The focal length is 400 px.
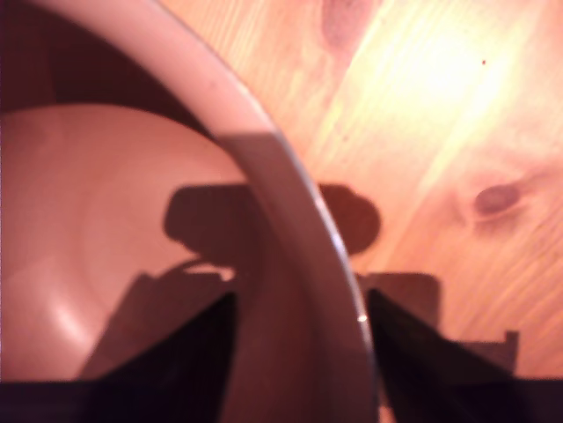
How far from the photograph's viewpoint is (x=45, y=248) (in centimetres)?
16.8

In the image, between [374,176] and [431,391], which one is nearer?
[431,391]

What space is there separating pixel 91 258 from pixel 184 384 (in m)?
0.11

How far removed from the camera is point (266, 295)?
6.25 inches

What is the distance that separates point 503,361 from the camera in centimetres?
16.6

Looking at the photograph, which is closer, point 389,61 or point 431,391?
point 431,391

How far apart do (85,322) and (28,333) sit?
0.02m

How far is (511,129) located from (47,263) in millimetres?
194

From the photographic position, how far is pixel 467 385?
0.243 feet

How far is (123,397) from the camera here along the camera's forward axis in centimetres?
6.5

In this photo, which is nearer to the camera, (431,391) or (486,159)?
(431,391)

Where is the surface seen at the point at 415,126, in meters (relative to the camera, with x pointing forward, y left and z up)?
(0.153, -0.050, 0.032)

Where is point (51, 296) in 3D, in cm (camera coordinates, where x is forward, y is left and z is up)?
(17.2, 10.0, -3.7)

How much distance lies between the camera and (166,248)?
17.0cm

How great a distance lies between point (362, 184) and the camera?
16.1cm

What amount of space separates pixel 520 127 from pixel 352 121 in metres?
0.06

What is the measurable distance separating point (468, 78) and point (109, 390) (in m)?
0.15

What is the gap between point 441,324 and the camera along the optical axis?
0.550 feet

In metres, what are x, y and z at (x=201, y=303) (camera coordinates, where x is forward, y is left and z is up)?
(0.172, 0.036, -0.040)

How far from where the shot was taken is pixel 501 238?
0.16m

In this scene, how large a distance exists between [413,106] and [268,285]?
0.291 feet
